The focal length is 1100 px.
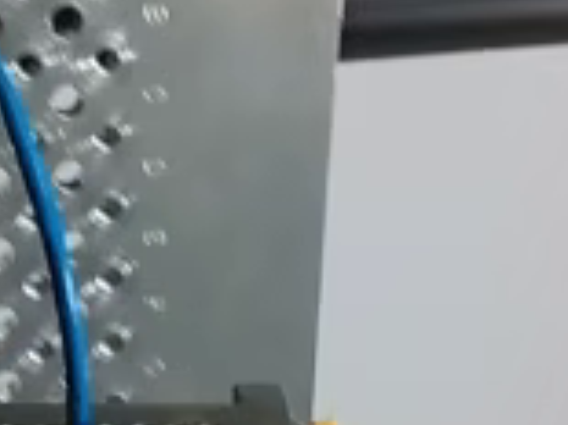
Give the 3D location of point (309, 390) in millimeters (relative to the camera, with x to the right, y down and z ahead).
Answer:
(8, 53, 333)

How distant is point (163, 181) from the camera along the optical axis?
11.60 inches

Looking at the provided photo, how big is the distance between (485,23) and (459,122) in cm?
9.3

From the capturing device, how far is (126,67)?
28.2 cm

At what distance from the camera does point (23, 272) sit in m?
0.289

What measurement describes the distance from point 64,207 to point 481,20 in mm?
137

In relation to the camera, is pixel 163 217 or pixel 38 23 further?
pixel 163 217

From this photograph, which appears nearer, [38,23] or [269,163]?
[38,23]

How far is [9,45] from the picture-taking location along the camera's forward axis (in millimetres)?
269

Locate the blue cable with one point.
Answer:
(38,203)

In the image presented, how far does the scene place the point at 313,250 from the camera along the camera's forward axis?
0.317 metres

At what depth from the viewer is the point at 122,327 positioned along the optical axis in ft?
0.997

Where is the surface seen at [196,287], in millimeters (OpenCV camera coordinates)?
(-24, 21, 308)

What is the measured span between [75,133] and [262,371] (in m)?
0.092

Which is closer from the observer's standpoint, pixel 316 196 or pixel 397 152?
pixel 316 196

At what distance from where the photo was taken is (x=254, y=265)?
312 millimetres

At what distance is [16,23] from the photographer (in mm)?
268
